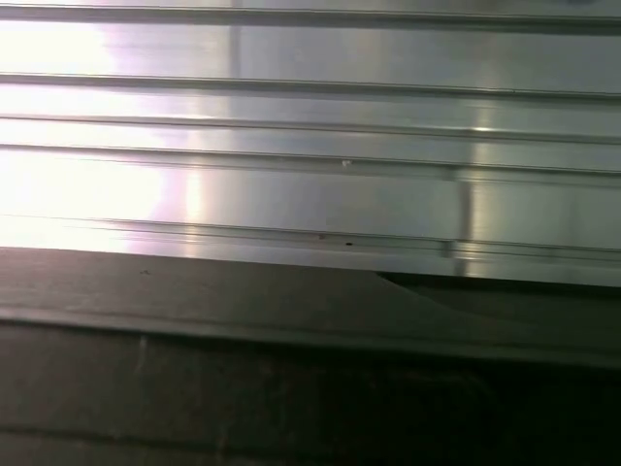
measured depth of the slatted aluminium table located at <310, 183> - 7 in
distance point <362, 64> to the slatted aluminium table located at <310, 183> - 2 in
point <472, 140> depth value - 7 in
depth of point <236, 129> - 7 in
lens-to-point <225, 116> distance - 7 in
measured distance point <472, 140> to point <325, 86> - 3 in
point <362, 64> depth - 7 in
